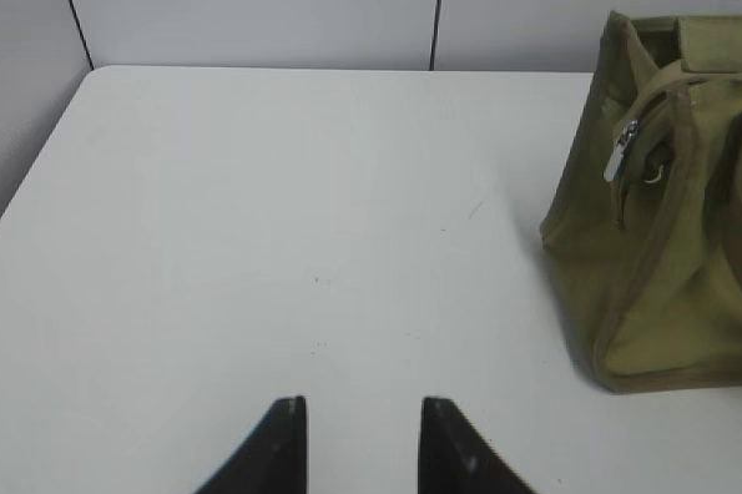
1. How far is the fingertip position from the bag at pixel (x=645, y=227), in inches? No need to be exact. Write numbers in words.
twelve inches
